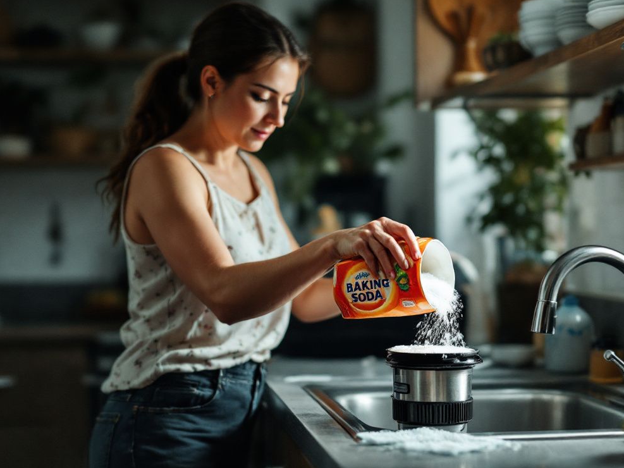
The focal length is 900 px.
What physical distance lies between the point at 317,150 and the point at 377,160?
258mm

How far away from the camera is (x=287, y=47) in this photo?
5.28 feet

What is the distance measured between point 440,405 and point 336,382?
1.85 ft

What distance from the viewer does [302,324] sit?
8.54 ft

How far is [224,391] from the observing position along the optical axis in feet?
5.30

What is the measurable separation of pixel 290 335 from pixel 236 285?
1.24 m

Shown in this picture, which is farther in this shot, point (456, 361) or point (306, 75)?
point (306, 75)

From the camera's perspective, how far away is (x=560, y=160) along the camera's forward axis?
2.45m

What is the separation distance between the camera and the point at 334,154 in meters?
3.36

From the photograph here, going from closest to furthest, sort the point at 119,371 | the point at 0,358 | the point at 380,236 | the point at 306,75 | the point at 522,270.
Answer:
1. the point at 380,236
2. the point at 119,371
3. the point at 522,270
4. the point at 0,358
5. the point at 306,75

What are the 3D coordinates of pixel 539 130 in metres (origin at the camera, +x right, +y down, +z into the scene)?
(0.62, -0.28, 2.45)

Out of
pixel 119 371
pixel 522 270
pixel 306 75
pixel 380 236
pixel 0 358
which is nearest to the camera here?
pixel 380 236

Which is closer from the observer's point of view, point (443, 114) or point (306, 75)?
point (443, 114)

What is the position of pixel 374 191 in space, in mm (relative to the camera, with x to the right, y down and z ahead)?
(233, -159, 3352)

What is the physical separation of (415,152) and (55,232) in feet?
5.06

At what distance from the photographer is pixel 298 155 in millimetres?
3312

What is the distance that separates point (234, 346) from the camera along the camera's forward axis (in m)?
1.63

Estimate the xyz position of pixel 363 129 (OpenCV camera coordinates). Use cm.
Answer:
(19, -39, 339)

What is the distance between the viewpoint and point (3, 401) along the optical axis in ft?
10.2

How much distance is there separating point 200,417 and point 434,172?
1777mm

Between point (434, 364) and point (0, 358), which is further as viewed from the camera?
point (0, 358)

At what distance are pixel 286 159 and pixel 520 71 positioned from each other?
1703 mm

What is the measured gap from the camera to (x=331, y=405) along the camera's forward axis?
1.56 metres
